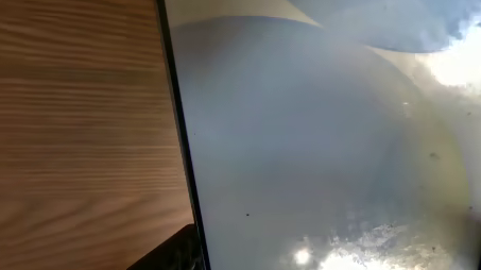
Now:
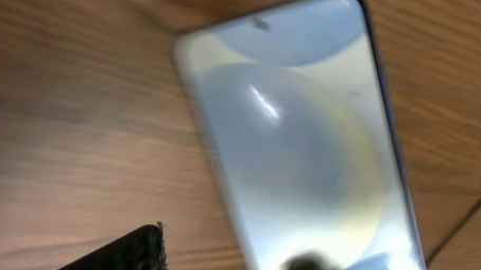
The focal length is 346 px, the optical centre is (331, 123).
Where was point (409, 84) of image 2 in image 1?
out of view
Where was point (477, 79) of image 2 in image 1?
out of view
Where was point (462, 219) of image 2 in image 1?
out of view
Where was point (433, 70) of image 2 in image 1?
out of view
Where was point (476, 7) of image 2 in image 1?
out of view
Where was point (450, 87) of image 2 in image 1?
out of view
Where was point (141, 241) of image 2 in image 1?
on the gripper
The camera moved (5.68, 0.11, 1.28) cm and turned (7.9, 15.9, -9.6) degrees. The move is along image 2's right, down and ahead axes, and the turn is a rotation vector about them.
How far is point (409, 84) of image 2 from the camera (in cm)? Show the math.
Match in image 1: out of view, so can't triangulate
Depth ≈ 27.6 cm
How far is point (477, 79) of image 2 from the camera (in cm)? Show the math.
Match in image 1: out of view, so can't triangulate
Depth ≈ 30.5 cm
